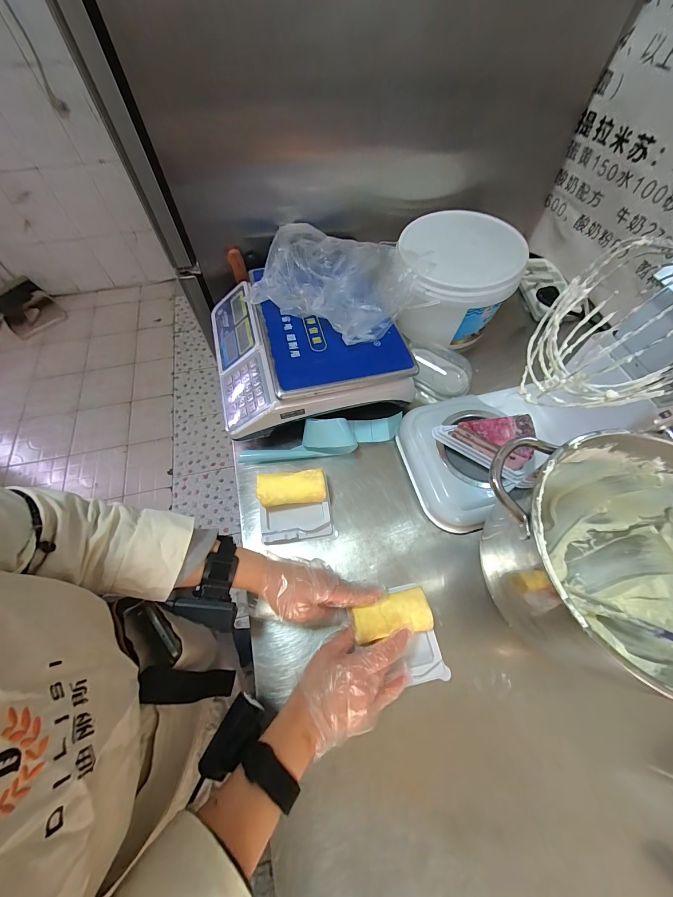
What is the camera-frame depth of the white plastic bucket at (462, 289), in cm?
65.0
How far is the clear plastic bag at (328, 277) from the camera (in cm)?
56.8
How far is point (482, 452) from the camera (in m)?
0.460
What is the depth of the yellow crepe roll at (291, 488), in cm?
50.8
